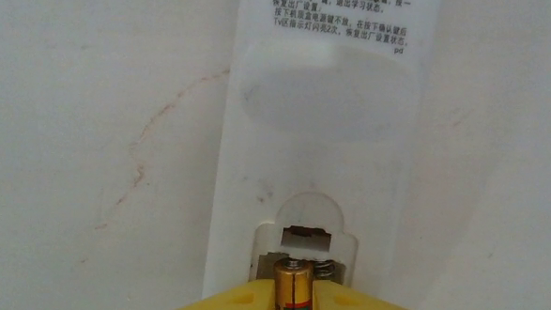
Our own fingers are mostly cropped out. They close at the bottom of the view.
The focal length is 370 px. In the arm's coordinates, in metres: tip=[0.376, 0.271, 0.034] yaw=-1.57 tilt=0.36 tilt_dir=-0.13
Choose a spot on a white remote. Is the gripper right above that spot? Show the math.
White remote: pixel (338, 81)
Spot straight below the gripper: (294, 297)
Error right in the image ≈ 0.009 m
Error up in the image ≈ 0.054 m
Image right, in the arm's axes = (cos(yaw), sin(yaw)) = (cos(-1.57), sin(-1.57)) = (0.001, -1.000)
Image up, in the arm's axes = (-sin(yaw), cos(yaw)) = (1.000, 0.001)
Move = error right × image right + error up × image up = 0.009 × (0.001, -1.000) + 0.054 × (1.000, 0.001) = (0.054, -0.009) m
Goal = tip + move = (0.376, 0.271) + (0.054, -0.009) = (0.430, 0.262) m
Length of the move = √(0.054² + (-0.009)²) = 0.055 m
Lined up (within 0.02 m)? 0.055 ≥ 0.02, so no
